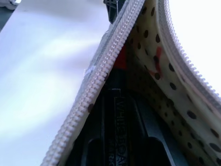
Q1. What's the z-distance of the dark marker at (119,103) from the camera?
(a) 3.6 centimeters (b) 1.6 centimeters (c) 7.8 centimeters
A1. c

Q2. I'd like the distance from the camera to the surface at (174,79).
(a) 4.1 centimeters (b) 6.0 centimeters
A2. b

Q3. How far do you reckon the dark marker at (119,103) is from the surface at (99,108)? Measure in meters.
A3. 0.014 meters

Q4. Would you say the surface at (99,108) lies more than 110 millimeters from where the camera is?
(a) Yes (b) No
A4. b

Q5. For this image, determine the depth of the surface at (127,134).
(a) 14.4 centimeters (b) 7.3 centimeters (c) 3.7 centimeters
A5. b

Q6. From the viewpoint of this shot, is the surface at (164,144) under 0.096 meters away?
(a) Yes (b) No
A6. a

